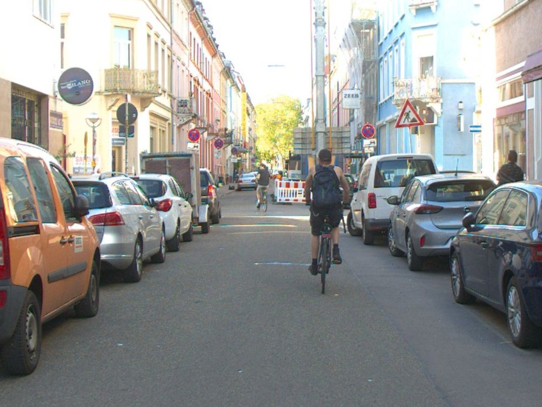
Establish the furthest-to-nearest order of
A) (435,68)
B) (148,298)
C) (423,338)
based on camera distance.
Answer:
(435,68), (148,298), (423,338)

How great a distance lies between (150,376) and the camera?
6903 mm

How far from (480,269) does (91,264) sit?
4115 mm

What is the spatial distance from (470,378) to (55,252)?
11.7 ft

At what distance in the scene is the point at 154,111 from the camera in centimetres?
4155

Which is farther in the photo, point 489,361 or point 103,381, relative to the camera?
point 489,361

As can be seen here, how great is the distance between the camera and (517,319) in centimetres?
802

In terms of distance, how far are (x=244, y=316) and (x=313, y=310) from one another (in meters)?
0.94

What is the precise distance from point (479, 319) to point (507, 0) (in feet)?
47.9

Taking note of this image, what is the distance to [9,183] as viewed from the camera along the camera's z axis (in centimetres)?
666

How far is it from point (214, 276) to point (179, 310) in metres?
3.33

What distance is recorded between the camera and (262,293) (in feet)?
36.7

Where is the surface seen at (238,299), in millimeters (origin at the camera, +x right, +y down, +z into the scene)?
(-390, 1116, 10786)

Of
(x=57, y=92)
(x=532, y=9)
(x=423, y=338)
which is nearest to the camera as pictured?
(x=423, y=338)

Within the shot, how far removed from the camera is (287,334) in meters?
8.46

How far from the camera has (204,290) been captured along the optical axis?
11.6m

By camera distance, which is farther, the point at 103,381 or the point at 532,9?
the point at 532,9

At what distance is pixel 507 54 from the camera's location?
22298 mm

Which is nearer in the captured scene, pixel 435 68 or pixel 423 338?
pixel 423 338

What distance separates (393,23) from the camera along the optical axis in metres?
45.1

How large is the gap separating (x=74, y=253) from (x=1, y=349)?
177 cm

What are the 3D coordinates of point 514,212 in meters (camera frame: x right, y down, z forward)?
(2.37, 0.08, 8.47)

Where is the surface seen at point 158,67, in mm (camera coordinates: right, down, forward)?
(-5694, -6523, 44395)
